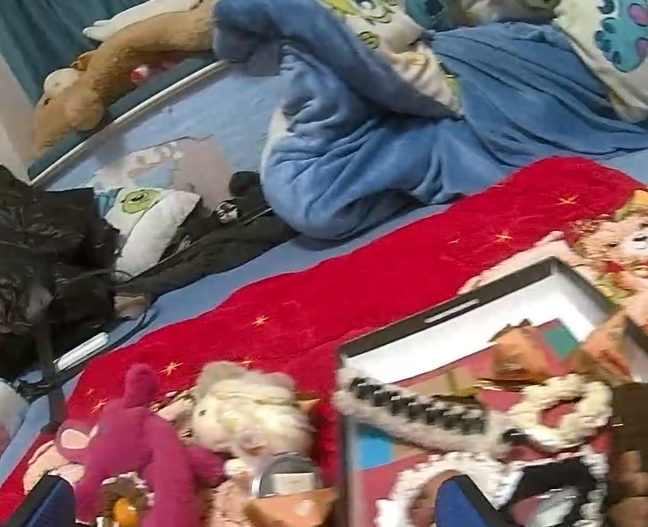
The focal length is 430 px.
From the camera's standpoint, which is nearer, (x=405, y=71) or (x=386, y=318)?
(x=386, y=318)

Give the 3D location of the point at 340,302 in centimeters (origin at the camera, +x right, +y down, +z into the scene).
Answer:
(2.0, 4.7, 52.5)

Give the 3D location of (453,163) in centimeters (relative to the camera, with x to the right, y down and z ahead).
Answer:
(22.7, -18.1, 72.1)

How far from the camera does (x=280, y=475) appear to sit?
0.246 m

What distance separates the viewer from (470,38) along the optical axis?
0.752 metres

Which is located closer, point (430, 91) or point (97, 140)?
point (430, 91)

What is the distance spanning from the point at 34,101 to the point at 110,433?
157.7cm

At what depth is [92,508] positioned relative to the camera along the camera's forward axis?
28.1cm

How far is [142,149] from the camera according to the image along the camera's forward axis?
1.215m

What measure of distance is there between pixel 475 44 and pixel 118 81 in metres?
0.987

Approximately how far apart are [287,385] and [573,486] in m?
0.239

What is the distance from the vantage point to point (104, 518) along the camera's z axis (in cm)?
27.8

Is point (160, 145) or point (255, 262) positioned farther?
point (160, 145)

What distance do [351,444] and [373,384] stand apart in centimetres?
4.5

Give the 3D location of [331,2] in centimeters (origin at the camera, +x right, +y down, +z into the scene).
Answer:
(3.2, -45.7, 65.3)

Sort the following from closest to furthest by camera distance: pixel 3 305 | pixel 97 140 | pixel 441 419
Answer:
pixel 441 419 → pixel 3 305 → pixel 97 140

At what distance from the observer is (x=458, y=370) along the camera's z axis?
0.317 m

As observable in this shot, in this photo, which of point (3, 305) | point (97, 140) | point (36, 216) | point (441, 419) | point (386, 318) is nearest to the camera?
point (441, 419)

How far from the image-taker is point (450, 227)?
0.586 m

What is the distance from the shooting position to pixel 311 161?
30.37 inches

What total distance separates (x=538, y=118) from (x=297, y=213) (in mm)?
482

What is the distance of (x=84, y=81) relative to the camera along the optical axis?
1129 mm

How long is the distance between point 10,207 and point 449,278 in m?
1.139
